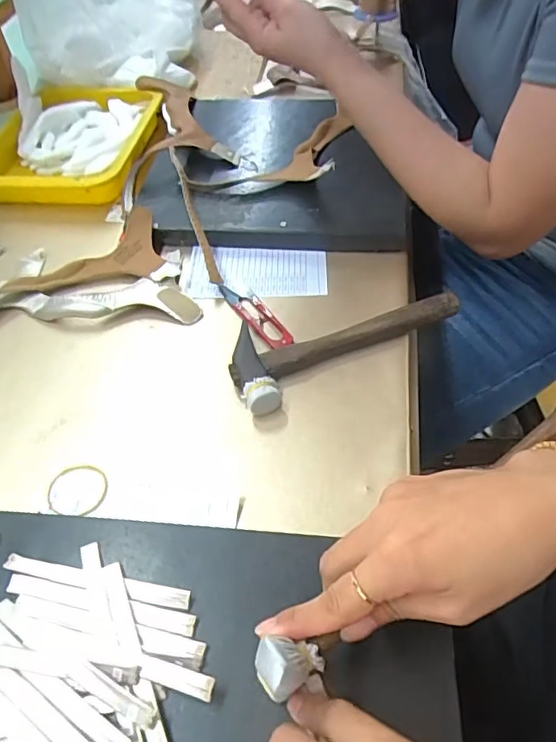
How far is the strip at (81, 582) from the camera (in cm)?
33.9
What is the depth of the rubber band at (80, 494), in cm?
40.6
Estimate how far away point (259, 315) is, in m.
0.514
